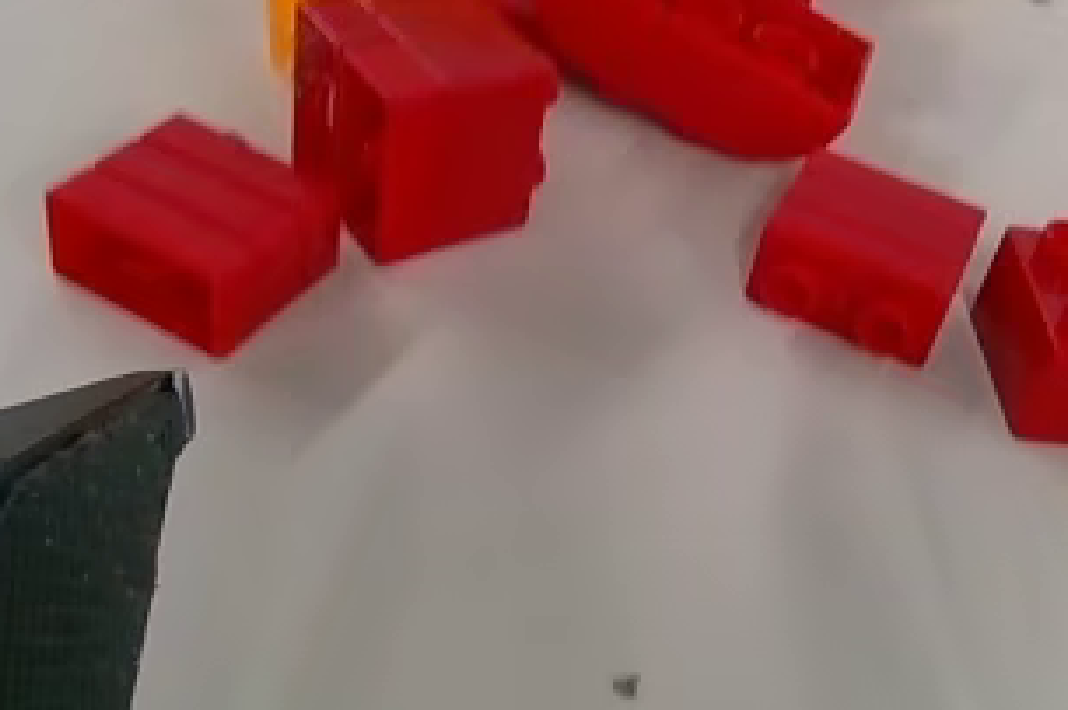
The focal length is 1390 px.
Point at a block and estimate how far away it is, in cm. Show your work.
Location: (187, 225)
Endpoints: (83, 173), (307, 289)
Size in pixels = sqrt((307 - 83)**2 + (289 - 173)**2) = 252 px
Actual size ~ 3.5 cm
Depth = focal length * actual size / size in pixels = 1390 * 3.5 / 252 = 19.3 cm
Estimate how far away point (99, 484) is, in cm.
8.5
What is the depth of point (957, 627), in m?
0.18
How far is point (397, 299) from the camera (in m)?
0.21
